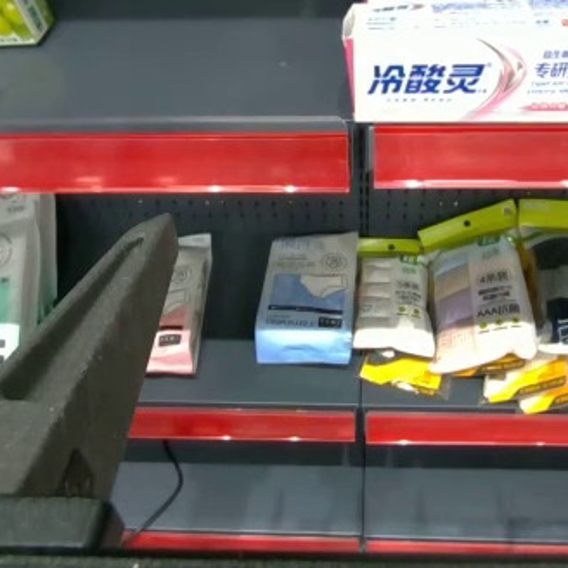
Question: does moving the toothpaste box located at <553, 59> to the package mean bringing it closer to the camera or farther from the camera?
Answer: farther

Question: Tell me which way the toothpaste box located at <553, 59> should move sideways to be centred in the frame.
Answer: left

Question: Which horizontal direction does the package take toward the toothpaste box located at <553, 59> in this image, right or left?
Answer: right

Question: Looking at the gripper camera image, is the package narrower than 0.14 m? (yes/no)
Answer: yes

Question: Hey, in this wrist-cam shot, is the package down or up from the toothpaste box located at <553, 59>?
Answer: down

